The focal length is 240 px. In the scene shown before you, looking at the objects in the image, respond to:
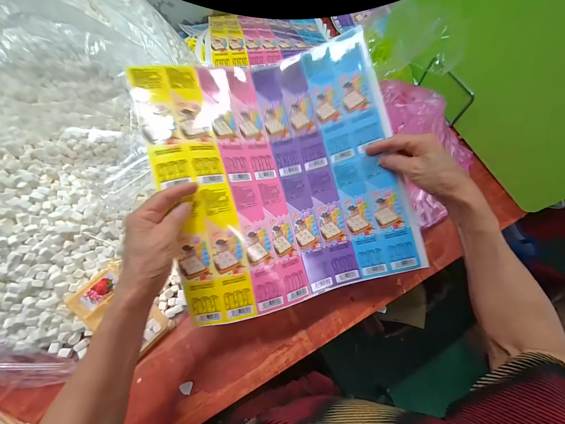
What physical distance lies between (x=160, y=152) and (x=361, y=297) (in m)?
0.37

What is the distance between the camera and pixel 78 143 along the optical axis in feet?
1.44

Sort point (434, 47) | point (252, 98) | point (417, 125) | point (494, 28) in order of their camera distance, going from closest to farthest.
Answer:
point (252, 98) < point (417, 125) < point (434, 47) < point (494, 28)

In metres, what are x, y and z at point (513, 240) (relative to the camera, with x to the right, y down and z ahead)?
(0.783, 0.098, 0.815)

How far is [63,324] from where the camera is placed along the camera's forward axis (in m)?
0.36

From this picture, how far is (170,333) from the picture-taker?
0.38m

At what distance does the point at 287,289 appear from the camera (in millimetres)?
325

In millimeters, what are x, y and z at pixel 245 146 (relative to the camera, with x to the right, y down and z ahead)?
(-52, -92, 337)

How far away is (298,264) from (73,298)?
1.100 feet

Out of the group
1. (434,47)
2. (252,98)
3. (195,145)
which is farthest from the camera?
(434,47)

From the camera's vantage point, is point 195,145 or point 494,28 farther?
point 494,28

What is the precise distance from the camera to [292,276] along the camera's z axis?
1.085ft

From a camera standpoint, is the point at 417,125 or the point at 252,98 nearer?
the point at 252,98

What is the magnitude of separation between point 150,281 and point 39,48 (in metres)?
0.47

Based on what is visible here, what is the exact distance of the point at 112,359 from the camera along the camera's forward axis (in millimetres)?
230

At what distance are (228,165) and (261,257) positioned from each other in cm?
12.6

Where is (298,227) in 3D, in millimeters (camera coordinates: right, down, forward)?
(24, 22, 351)

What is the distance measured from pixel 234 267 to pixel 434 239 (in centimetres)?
37.9

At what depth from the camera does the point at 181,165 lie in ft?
0.93

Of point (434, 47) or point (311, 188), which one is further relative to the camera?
point (434, 47)

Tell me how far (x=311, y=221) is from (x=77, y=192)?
0.39 metres

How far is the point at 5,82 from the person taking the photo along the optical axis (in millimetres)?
398

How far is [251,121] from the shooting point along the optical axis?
352 millimetres
